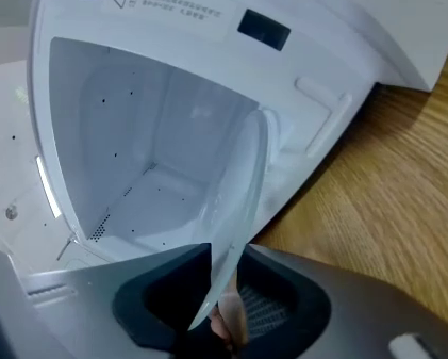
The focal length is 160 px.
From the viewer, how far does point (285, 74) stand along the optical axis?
64 mm

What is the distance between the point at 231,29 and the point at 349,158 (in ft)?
0.333

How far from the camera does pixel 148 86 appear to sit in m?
0.250

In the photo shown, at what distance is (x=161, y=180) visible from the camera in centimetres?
39.7

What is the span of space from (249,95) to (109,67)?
0.176 metres

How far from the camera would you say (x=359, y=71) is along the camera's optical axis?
0.054 m

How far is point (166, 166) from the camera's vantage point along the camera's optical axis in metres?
0.414

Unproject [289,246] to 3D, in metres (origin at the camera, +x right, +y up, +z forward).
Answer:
(0.051, -0.054, 0.119)

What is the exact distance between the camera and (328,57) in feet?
0.182

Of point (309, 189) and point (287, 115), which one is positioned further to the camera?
point (309, 189)

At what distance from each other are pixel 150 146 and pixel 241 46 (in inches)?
14.24

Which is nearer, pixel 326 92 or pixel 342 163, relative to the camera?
pixel 326 92

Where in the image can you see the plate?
[245, 179]

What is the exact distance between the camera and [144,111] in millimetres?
281

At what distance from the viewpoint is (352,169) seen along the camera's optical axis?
0.083 m

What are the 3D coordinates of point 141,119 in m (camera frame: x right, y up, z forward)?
(-0.166, 0.118, 0.291)

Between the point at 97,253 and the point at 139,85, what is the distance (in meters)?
0.285

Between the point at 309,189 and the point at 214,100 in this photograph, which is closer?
the point at 309,189
